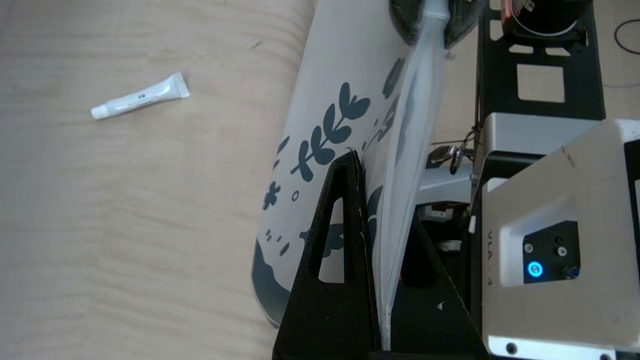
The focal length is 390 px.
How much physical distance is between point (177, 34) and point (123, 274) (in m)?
0.20

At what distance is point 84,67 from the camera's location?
0.32 m

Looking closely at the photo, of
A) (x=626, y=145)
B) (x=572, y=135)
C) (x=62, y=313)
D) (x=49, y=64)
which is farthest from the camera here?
(x=572, y=135)

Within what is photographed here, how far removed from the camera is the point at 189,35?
328mm

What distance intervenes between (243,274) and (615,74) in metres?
1.42

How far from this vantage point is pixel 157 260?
27.4cm

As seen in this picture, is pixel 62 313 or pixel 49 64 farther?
pixel 49 64

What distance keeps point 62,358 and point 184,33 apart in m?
0.26

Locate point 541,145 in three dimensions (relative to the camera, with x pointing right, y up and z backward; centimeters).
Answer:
(26.5, 4.1, -45.7)

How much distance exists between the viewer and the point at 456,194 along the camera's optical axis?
0.82 metres

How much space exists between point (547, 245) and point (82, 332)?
46.5cm

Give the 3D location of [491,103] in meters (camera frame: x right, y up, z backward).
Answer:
(0.216, 0.096, -0.483)

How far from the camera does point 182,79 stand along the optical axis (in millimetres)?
308

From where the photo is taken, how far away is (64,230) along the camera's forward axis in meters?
0.28

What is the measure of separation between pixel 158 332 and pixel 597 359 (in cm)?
42.3

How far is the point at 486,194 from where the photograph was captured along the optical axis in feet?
1.49

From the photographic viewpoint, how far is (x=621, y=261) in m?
0.22

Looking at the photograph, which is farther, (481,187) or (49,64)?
(481,187)

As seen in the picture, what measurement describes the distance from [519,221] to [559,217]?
43mm

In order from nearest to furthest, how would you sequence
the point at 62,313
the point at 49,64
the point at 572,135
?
the point at 62,313 → the point at 49,64 → the point at 572,135

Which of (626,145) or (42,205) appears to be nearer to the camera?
(626,145)

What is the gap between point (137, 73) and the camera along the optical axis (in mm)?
317

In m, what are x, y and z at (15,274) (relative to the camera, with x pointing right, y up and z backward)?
(-0.212, -0.066, -0.271)
